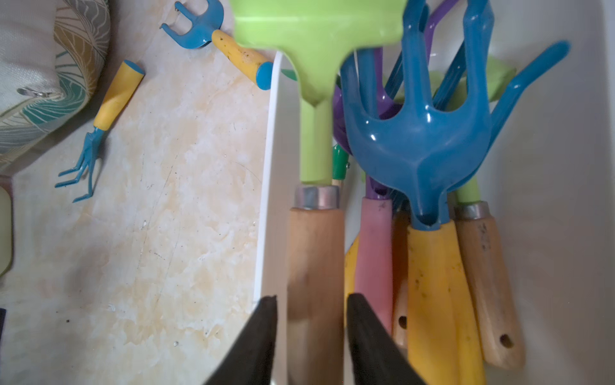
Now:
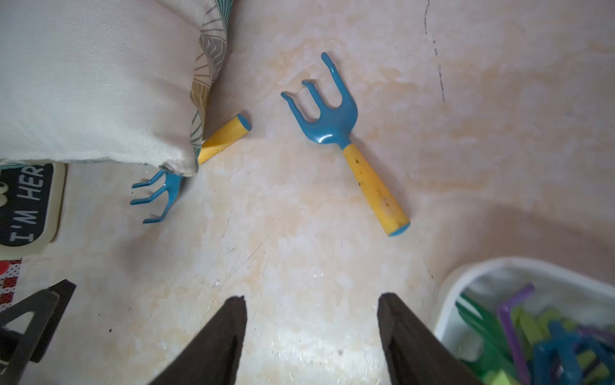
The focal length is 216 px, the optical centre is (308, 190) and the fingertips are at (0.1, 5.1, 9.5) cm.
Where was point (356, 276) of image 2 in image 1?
[252, 146]
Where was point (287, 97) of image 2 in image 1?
[165, 27]
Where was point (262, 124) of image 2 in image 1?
[153, 64]
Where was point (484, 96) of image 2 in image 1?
out of view
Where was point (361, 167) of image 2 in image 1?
[225, 41]
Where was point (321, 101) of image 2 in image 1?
[192, 15]
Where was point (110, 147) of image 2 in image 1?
out of view
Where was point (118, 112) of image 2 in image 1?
out of view
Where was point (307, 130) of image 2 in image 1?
[184, 42]
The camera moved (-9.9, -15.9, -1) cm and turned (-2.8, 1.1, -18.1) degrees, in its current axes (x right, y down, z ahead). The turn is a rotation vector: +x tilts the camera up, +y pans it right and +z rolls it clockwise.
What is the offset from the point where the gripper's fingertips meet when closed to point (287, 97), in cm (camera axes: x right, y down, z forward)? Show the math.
In image 1: (165, 27)
Lens distortion: small
With the camera's turn undone = (165, 27) rotated by (2.8, -1.1, 18.1) degrees = (215, -32)
Parallax in y = -32 − 97 = -129 px
Pixels from centre = -32 − 190 = -222 px
Depth = (focal length × move down − pixels from centre × move ahead) ÷ parallax = (216 × (-15.9) − (-222) × (-1)) ÷ (-129) = (-3434.4 − 222) ÷ (-129) = -3656.4 ÷ (-129) = 28.3 cm
Right of the camera ≈ -2.8 cm
Down from the camera ≈ -11.3 cm
Offset = (right, down, depth) − fingertips = (-2.8, -11.3, 28.3) − (0.1, 5.1, 9.5) = (-2.9, -16.4, 18.8) cm
Between the fingers? no
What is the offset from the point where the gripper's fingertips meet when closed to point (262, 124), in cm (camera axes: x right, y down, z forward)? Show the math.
In image 1: (153, 64)
Lens distortion: small
With the camera's turn undone = (153, 64) rotated by (2.8, -1.1, 18.1) degrees = (192, 3)
Parallax in y = 3 − 124 = -121 px
Pixels from centre = 3 − 190 = -187 px
Depth = (focal length × move down − pixels from centre × move ahead) ÷ parallax = (216 × (-15.9) − (-187) × (-1)) ÷ (-121) = (-3434.4 − 187) ÷ (-121) = -3621.4 ÷ (-121) = 29.9 cm
Right of the camera ≈ -6.4 cm
Down from the camera ≈ -8.5 cm
Offset = (right, down, depth) − fingertips = (-6.4, -8.5, 29.9) − (0.1, 5.1, 9.5) = (-6.5, -13.6, 20.4) cm
Between the fingers? no
